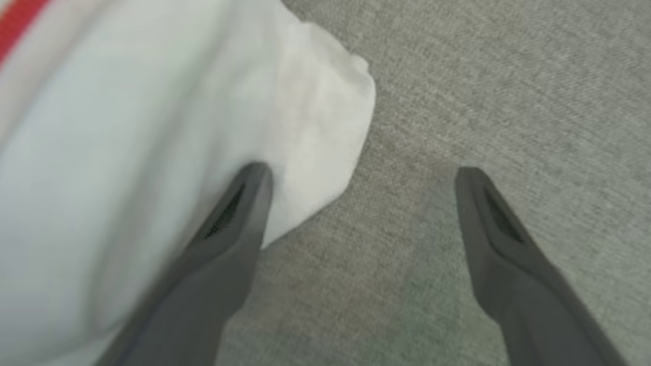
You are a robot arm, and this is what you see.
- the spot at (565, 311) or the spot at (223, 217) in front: the spot at (565, 311)
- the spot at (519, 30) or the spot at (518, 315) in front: the spot at (518, 315)
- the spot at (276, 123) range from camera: 10.2cm
